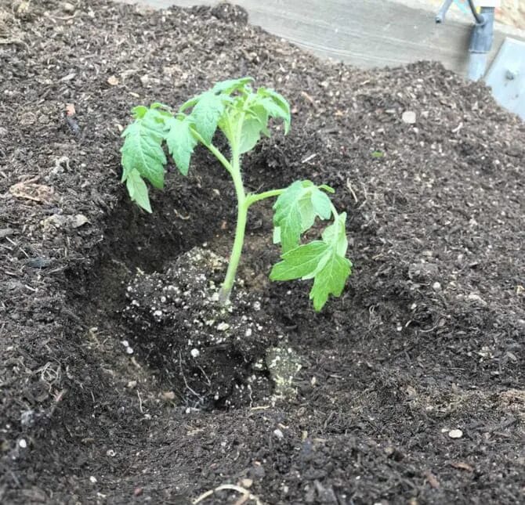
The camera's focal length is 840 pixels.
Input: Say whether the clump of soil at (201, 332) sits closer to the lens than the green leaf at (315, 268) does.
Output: No
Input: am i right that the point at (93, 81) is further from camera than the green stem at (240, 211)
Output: Yes
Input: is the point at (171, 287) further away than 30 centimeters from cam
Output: Yes
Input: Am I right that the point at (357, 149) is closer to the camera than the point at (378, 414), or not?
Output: No
